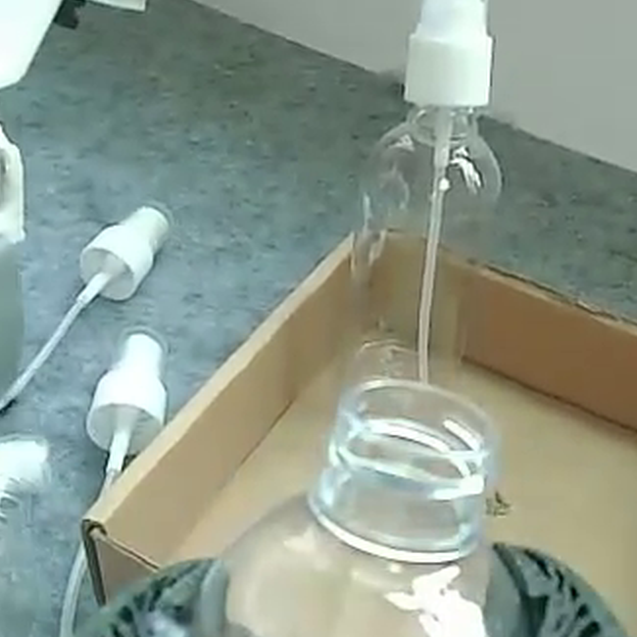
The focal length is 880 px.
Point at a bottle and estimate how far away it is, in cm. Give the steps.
Pixel: (432, 173)
Edge pixels: (375, 150), (499, 170)
Apparent span = √((499 - 375)² + (170 - 150)²) = 126 px
Actual span ≈ 3.6 cm
Distance = focal length · actual span / apparent span = 880 · 3.6 / 126 = 25.1 cm
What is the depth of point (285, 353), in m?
0.277
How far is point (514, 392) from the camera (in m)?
0.318
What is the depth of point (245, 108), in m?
0.435
